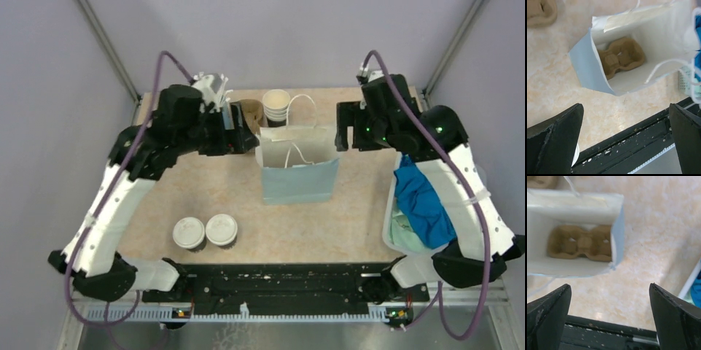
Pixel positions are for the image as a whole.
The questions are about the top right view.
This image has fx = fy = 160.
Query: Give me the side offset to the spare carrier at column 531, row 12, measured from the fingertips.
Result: 23.9cm left
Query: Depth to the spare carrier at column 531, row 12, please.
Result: 39.4cm
